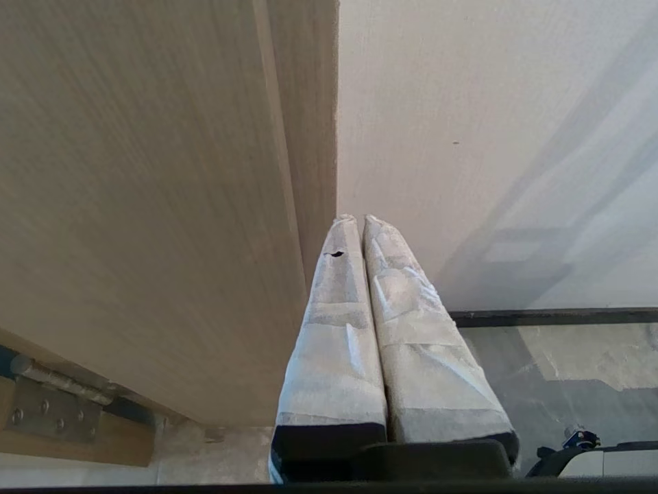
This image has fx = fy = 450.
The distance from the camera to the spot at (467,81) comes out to 12.4 inches.
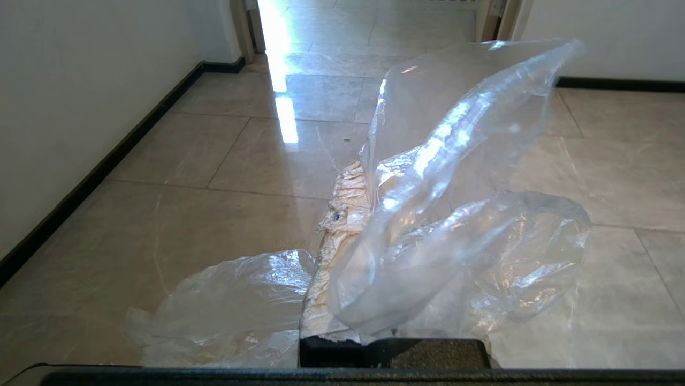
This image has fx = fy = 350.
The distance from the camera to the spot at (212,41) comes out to 61.4 inches.
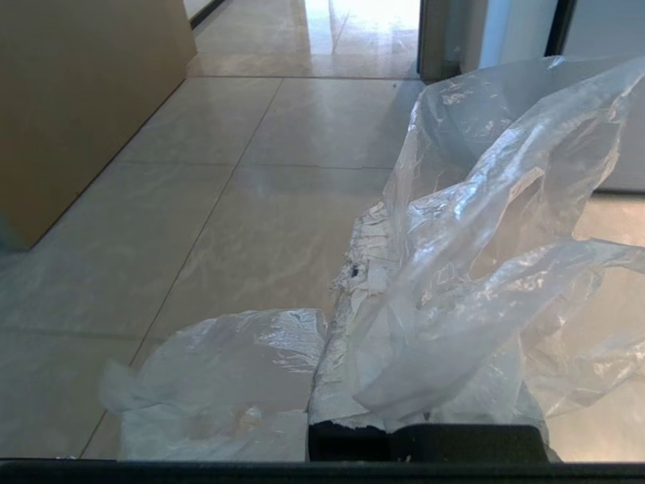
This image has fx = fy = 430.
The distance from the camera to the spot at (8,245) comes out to 43.9 inches.
